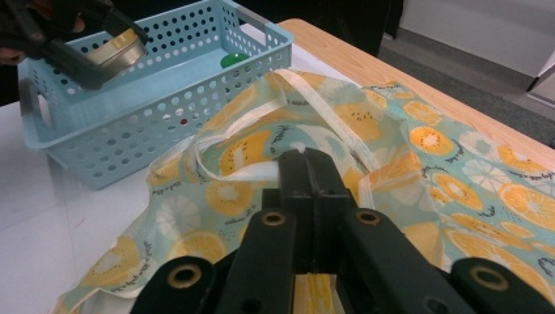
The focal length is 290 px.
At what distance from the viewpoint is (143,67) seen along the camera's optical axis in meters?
0.45

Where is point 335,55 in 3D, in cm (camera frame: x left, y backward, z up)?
(-10.5, -50.6, 18.0)

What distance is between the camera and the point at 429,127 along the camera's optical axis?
0.34m

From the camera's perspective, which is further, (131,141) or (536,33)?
(536,33)

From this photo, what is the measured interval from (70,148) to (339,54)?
0.43 metres

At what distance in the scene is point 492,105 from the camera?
132.4 cm

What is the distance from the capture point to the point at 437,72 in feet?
5.00

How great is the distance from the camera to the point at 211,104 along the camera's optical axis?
0.33 meters

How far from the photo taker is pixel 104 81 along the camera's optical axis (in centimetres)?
23.1

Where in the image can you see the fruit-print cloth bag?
(420, 149)

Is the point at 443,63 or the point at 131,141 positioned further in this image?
the point at 443,63

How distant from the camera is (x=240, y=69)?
317 millimetres

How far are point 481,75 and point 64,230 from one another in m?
1.82

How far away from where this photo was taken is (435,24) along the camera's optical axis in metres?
1.57

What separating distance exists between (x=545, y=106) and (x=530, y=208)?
4.757ft

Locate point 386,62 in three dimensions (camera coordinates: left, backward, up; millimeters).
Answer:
(-635, -1640, 546)

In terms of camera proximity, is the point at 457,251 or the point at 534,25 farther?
the point at 534,25

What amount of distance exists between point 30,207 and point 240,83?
26.7 cm
